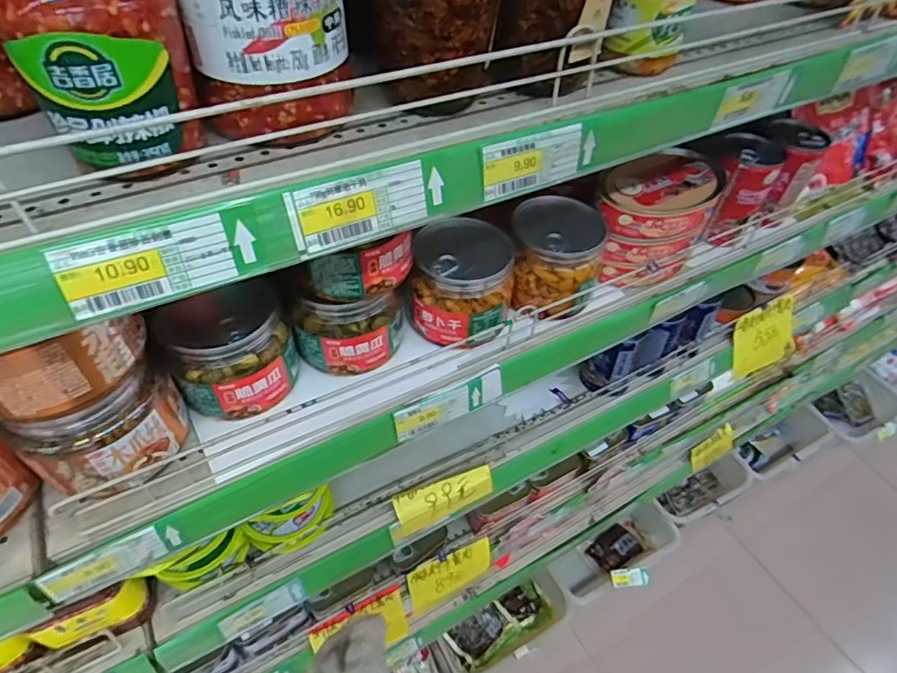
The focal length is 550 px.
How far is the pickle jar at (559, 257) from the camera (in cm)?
57.4
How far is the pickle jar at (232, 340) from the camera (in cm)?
48.2
